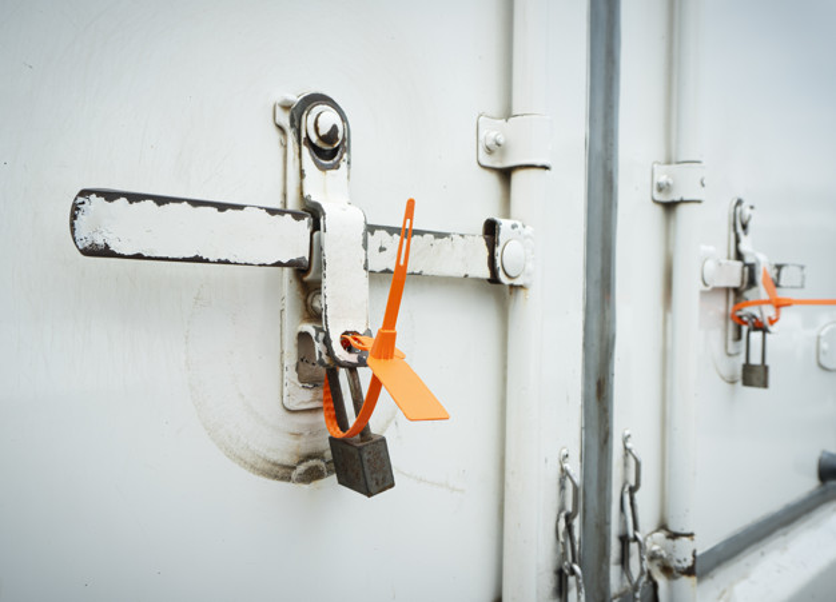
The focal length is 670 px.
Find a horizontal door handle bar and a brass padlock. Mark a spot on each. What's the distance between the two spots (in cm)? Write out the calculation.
Horizontal door handle bar: at (250, 236), depth ≈ 48.9 cm
Brass padlock: at (359, 449), depth ≈ 51.2 cm
Gap across the image ≈ 17.9 cm
Depth gap = 51.2 − 48.9 = 2.3 cm
Distance = √(gap across the image² + depth gap²) = √(17.9² + 2.3²) = 18.0 cm
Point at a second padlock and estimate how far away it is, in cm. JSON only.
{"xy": [756, 369], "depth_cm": 93.7}
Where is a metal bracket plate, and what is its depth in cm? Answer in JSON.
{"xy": [514, 142], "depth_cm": 66.4}
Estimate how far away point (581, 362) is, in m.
0.735
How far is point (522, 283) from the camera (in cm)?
66.7
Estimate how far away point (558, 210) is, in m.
0.705
